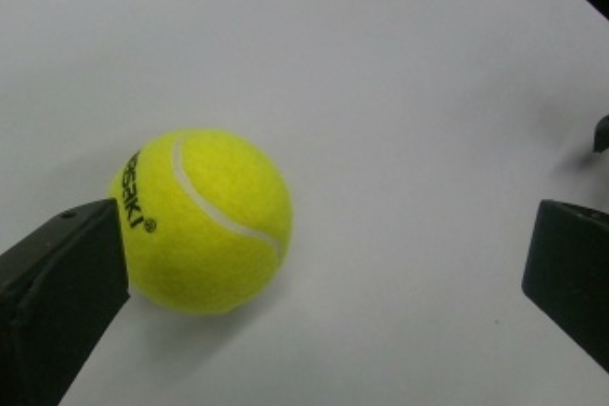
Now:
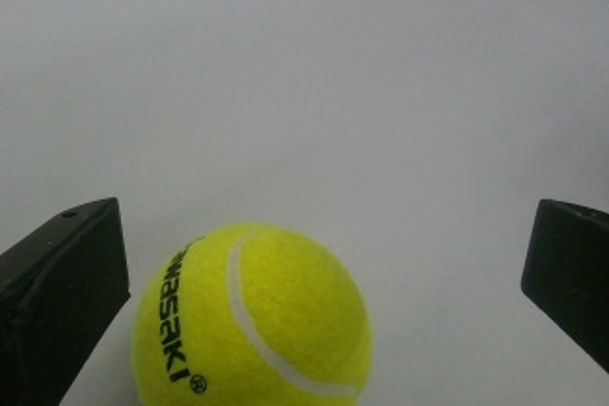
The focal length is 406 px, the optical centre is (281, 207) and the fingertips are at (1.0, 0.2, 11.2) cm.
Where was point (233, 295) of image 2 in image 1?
[176, 168]
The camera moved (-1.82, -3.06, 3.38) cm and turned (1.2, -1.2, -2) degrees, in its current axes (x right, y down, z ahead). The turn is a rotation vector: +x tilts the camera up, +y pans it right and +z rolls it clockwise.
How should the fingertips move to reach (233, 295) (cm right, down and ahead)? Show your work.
Same point in image 1: (176, 168)
Lens distortion: small
With the camera's turn undone = (176, 168) rotated by (-1.2, 1.2, 2) degrees = (186, 173)
Disparity in y = 173 − 295 = -122 px
Pixels from centre = 173 − 207 = -34 px
Depth = (focal length × move down − pixels from centre × move ahead) / disparity = (406 × (-3.06) − (-34) × 3.38) / (-122) = (-1242.36 − (-114.92)) / (-122) = -1127.44 / (-122) = 9.2 cm
Right of the camera = (x − centre x) × depth / focal length = (233 − 281) × 9.2 / 406 = -1.1 cm
Down from the camera = (y − centre y) × depth / focal length = (295 − 207) × 9.2 / 406 = 2.0 cm
From the fingertips = (right, down, depth) − fingertips = (-1.1, 2.0, 9.2) − (1.0, 0.2, 11.2) = (-2.1, 1.8, -2.0) cm
Would closing now pinch that exact spot? maybe
